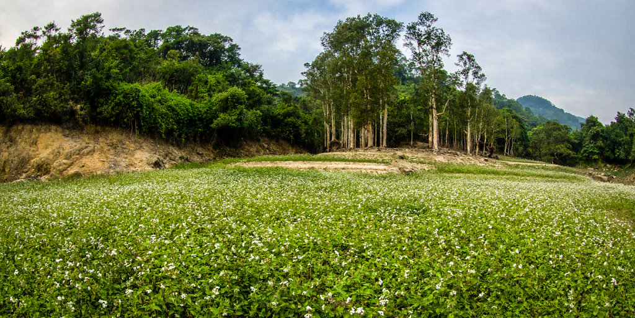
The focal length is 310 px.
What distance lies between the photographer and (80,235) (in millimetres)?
7309

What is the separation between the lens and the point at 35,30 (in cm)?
2534

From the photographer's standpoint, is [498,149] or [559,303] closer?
[559,303]

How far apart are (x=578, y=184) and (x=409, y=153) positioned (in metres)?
15.2

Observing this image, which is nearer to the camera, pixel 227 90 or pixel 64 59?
pixel 64 59

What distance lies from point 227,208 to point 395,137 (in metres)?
57.9

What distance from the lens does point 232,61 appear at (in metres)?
58.4

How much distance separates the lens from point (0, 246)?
278 inches

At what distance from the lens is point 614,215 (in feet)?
35.7

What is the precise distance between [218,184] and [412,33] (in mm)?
33837

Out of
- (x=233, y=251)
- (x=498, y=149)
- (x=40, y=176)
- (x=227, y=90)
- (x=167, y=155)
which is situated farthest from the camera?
(x=498, y=149)

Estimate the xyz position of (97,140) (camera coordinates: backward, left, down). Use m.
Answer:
(-23.92, 17.01, -1.41)

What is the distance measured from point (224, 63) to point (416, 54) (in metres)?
33.1

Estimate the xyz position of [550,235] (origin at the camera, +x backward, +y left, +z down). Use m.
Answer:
(-7.77, -5.85, 1.90)

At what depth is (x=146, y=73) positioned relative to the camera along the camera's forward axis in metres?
39.6

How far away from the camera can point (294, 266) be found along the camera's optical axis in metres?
5.61

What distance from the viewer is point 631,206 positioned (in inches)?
489

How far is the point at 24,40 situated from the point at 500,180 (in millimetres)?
37589

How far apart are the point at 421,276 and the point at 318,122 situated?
52.9 metres

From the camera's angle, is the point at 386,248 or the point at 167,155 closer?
the point at 386,248

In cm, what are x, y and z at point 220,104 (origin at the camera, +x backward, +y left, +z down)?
(-3472, 1087, -608)

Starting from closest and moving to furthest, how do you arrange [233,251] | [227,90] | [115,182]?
1. [233,251]
2. [115,182]
3. [227,90]

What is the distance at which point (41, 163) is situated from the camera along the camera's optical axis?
21.2 m
